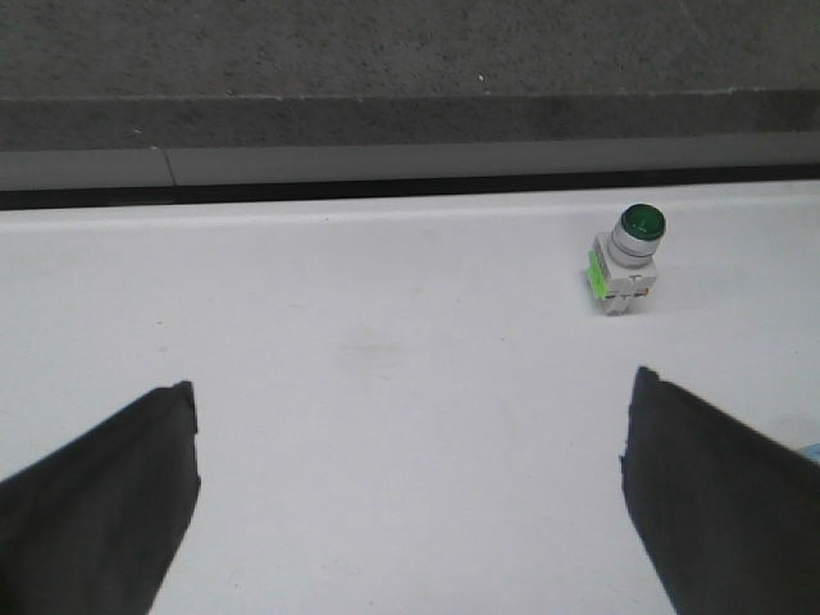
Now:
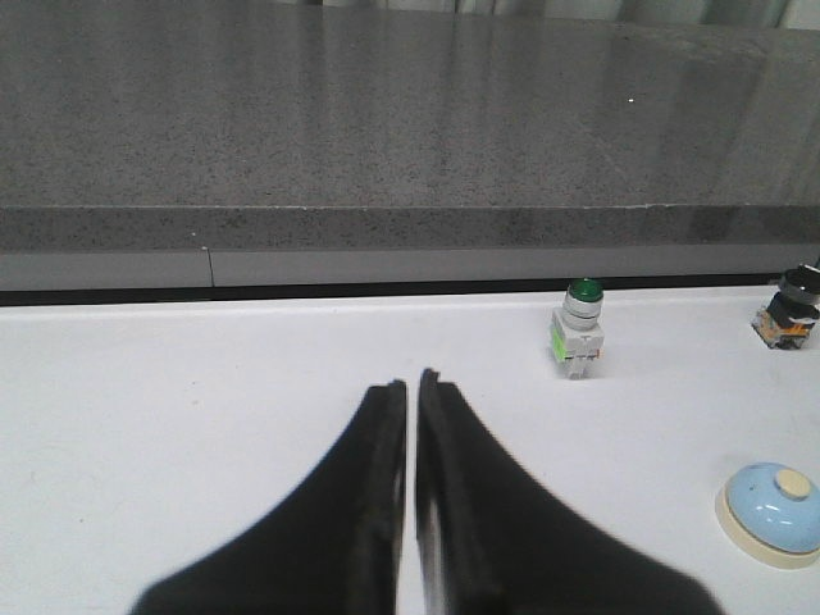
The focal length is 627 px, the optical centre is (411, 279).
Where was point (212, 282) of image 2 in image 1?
[173, 181]
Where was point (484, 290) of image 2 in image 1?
[509, 187]
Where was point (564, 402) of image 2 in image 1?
[599, 347]
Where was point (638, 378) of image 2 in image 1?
[689, 313]
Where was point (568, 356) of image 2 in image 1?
[609, 295]
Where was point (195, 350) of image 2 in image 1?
[156, 276]
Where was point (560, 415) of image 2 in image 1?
[593, 365]
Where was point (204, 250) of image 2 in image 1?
[155, 149]
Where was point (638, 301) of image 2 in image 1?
[697, 202]
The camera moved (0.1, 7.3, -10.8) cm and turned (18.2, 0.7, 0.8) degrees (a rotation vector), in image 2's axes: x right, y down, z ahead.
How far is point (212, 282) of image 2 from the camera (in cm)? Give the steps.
Same point in image 1: (173, 181)
Lens distortion: small
Without the rotation = (173, 181) rotated by (-18.2, -0.7, -0.8) degrees = (164, 385)
Parallax in y = 385 - 282 = 103 px
Pixels from centre = 385 - 279 = 106 px
Depth = (focal length * move down - pixels from centre * move ahead) / parallax = (627 * 7.3 - 106 * (-10.8)) / 103 = (4577.1 - (-1144.8)) / 103 = 5721.9 / 103 = 55.6 cm
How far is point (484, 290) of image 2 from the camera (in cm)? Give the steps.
Same point in image 1: (509, 187)
Lens distortion: small
Without the rotation = (509, 187) rotated by (-18.2, -0.7, -0.8) degrees = (502, 387)
Parallax in y = 387 - 290 = 97 px
Pixels from centre = 387 - 279 = 108 px
Depth = (focal length * move down - pixels from centre * move ahead) / parallax = (627 * 7.3 - 108 * (-10.8)) / 97 = (4577.1 - (-1166.4)) / 97 = 5743.5 / 97 = 59.2 cm
